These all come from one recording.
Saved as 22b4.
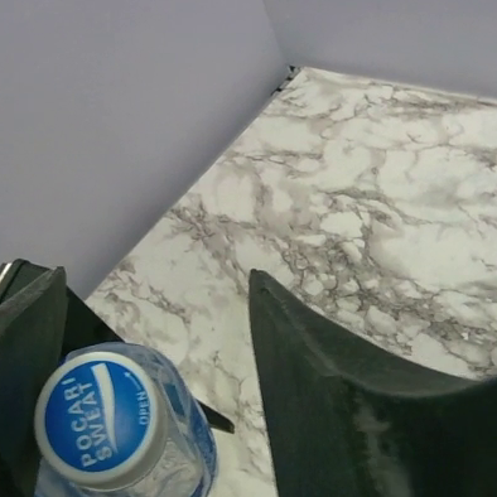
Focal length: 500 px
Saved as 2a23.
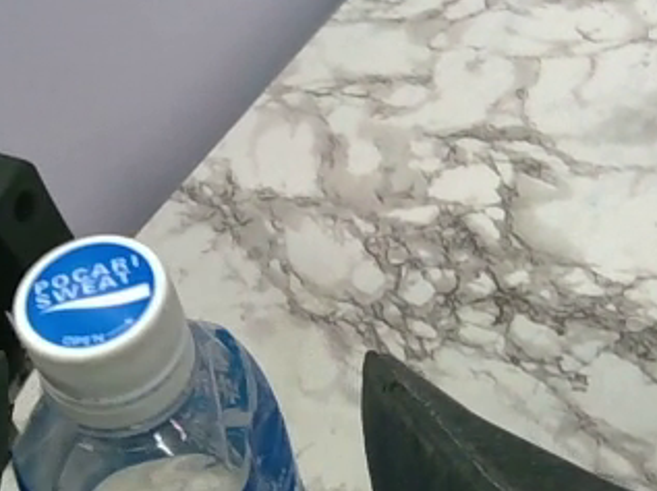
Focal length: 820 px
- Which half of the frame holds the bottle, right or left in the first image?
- left
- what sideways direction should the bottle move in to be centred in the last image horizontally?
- right
